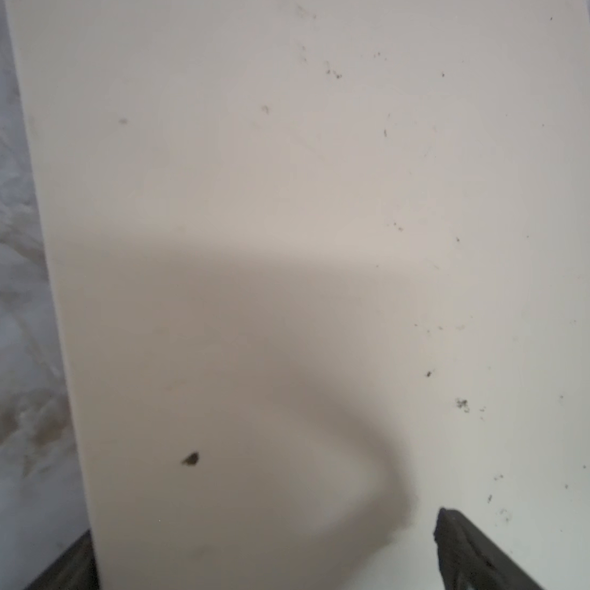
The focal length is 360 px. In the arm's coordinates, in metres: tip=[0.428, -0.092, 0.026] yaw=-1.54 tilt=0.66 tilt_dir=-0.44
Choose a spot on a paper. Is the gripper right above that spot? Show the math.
Paper: pixel (330, 196)
Spot straight below the gripper: (280, 538)
Offset right in the image ≈ 0.016 m
Offset up in the image ≈ 0.089 m
Image right, in the arm's axes = (cos(yaw), sin(yaw)) = (cos(-1.54), sin(-1.54)) = (0.031, -1.000)
Image up, in the arm's axes = (-sin(yaw), cos(yaw)) = (1.000, 0.031)
Move = offset right × image right + offset up × image up = 0.016 × (0.031, -1.000) + 0.089 × (1.000, 0.031) = (0.089, -0.013) m
Goal = tip + move = (0.428, -0.092) + (0.089, -0.013) = (0.517, -0.105) m
Distance to move = √(0.089² + (-0.013)²) = 0.090 m
Lined up (within 0.02 m)? 0.090 ≥ 0.02, so no
